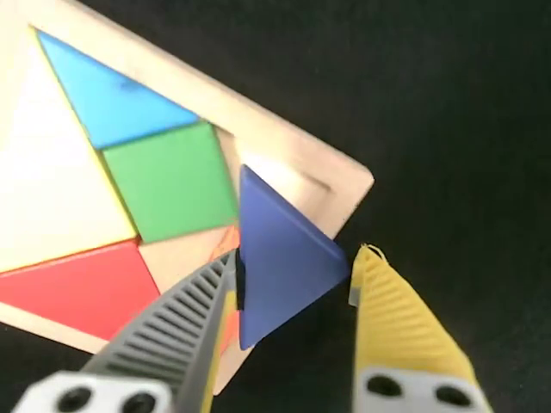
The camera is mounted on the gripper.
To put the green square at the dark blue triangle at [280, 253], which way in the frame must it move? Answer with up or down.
Down.
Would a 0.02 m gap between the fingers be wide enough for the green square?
Nope.
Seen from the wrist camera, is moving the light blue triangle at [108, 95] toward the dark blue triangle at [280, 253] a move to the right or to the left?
Right.
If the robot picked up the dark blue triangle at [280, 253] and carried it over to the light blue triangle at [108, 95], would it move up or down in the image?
Up.
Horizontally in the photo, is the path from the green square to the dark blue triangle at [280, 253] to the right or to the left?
Right.
